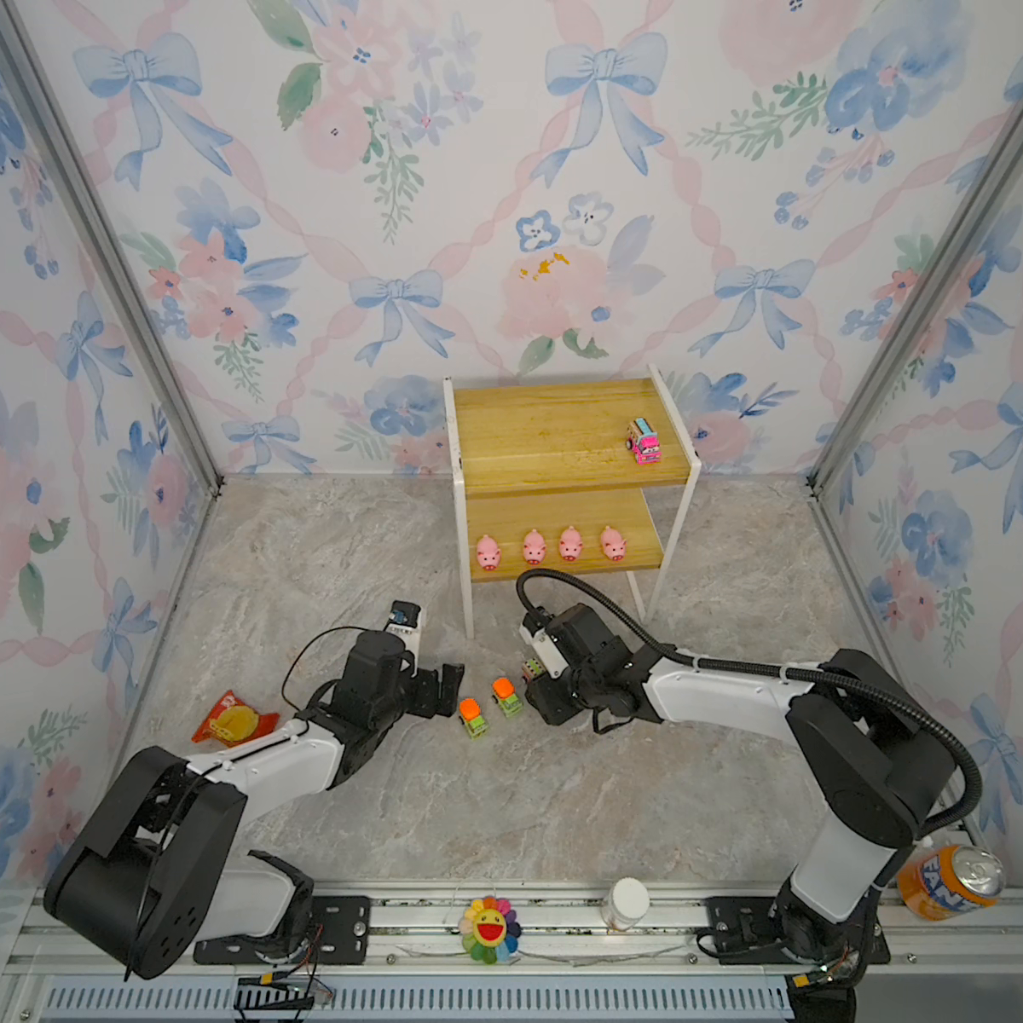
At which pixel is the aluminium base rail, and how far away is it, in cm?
(888, 959), 73.2 cm
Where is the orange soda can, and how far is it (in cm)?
(953, 880), 69.4 cm
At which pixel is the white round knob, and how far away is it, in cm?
(627, 902), 70.8 cm
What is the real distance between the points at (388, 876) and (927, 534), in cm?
92.7
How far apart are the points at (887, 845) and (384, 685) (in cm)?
48.3
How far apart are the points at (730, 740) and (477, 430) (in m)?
0.563
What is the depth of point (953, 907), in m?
0.711
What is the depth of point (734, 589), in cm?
107.3
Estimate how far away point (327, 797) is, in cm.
85.7
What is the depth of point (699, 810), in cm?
84.8
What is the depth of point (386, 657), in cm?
70.3
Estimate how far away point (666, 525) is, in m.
1.162
